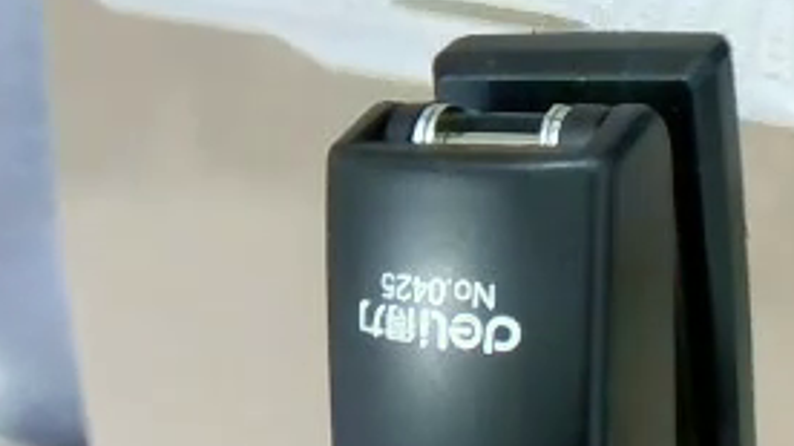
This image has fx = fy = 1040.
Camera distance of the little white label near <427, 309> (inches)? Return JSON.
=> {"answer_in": 3.5}
